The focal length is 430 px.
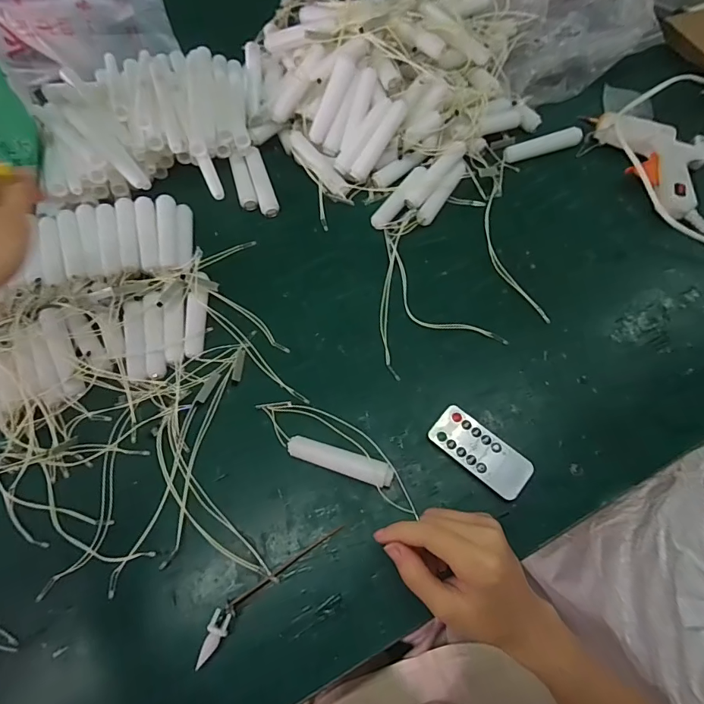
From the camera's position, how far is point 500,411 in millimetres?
379

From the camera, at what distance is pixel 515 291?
42.8cm

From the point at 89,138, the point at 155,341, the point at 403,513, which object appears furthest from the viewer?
the point at 89,138

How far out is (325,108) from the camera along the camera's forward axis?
47.5cm

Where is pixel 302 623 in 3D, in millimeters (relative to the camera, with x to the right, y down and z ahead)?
(-37, 203, 323)

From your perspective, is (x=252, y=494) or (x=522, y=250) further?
(x=522, y=250)

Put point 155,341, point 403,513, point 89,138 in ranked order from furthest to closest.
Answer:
point 89,138 → point 155,341 → point 403,513

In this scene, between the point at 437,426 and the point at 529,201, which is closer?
the point at 437,426

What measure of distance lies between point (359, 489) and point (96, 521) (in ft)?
0.725

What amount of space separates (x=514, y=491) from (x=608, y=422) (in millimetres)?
107

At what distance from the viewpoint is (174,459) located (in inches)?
14.73

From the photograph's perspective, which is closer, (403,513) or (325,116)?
(403,513)

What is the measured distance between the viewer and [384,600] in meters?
0.325

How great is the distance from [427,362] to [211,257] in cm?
25.2

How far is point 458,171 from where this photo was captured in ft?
1.579

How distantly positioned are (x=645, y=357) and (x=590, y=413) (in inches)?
3.33

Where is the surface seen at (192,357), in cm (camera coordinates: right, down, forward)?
(-15.1, 0.5, 40.9)

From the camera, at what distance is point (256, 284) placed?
44.5 cm

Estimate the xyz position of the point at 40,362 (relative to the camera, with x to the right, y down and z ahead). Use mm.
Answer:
(-292, 10, 404)

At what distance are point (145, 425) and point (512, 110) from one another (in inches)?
20.65

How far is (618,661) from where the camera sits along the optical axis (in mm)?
366

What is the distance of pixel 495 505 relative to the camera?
350 mm

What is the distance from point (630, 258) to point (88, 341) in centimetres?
54.3
